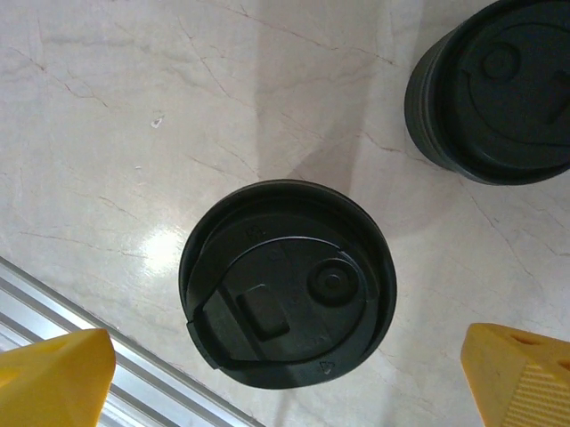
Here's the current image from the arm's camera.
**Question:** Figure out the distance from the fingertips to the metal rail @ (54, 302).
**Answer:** Looks like 27.0 centimetres.

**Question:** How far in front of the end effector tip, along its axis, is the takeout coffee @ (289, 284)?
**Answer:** Approximately 3.4 centimetres.

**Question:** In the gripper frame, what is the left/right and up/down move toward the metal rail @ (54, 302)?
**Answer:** It's 18.7 centimetres to the left and 11.8 centimetres down.

